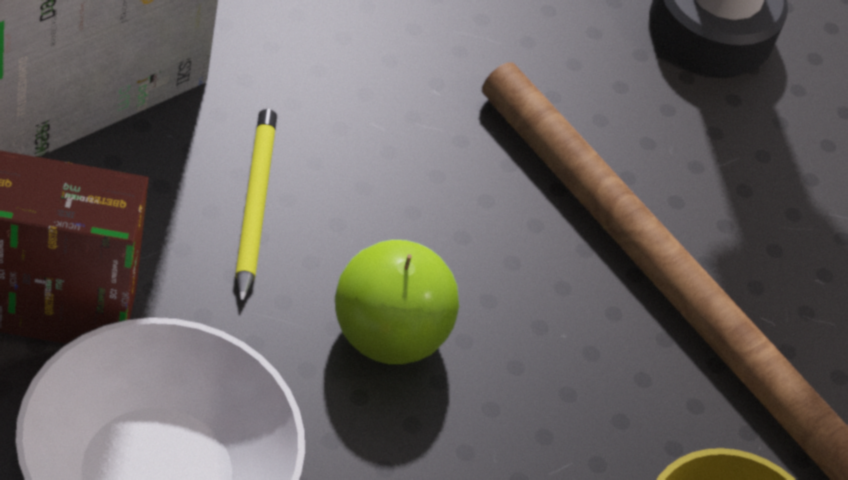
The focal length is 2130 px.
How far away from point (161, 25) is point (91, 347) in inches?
7.37

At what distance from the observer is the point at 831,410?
1091mm

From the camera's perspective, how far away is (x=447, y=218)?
1155 millimetres

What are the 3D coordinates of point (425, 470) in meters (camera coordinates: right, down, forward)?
(0.001, 0.114, 1.056)

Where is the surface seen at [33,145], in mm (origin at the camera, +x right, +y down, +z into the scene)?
(-205, -50, 1121)

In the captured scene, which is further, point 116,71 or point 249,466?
point 116,71

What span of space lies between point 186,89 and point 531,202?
0.20m

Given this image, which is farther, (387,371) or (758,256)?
(758,256)

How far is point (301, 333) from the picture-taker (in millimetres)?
1093

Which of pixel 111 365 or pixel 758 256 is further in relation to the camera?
pixel 758 256

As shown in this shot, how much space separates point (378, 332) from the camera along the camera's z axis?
1.05 m

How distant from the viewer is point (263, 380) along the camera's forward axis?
1.03 m

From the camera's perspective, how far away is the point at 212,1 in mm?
1129

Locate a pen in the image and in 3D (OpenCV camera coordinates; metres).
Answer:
(255, 200), at (-0.089, -0.021, 1.126)

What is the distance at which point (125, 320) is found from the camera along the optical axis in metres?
1.04

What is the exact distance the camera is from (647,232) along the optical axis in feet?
3.74

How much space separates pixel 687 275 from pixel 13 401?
355mm

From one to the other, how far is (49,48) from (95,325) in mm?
142
